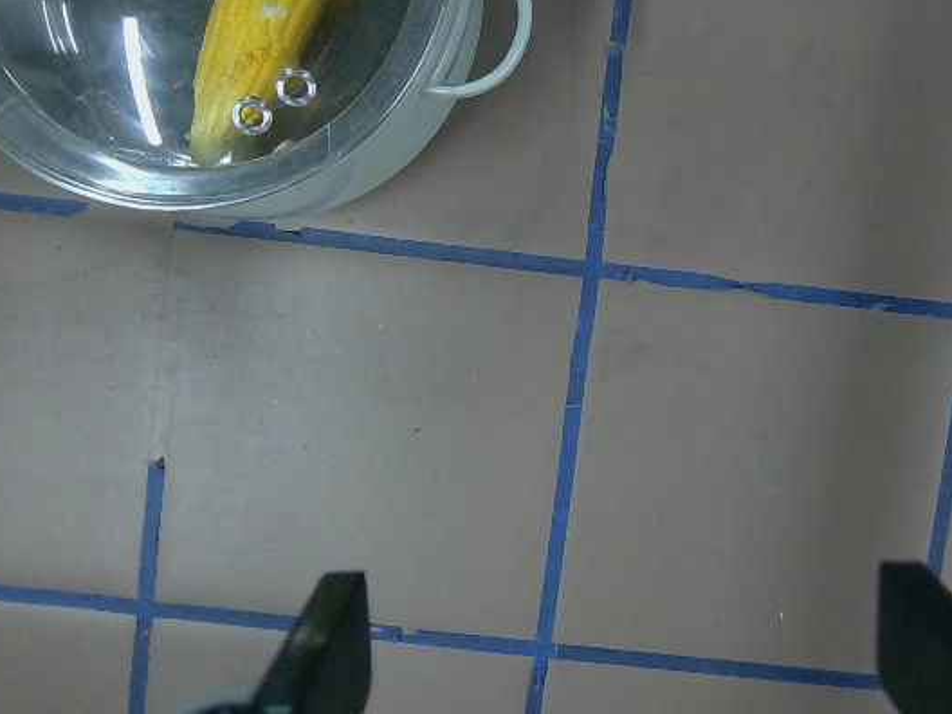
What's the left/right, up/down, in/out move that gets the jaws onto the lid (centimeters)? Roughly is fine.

Left by 24 centimetres, up by 12 centimetres and forward by 25 centimetres

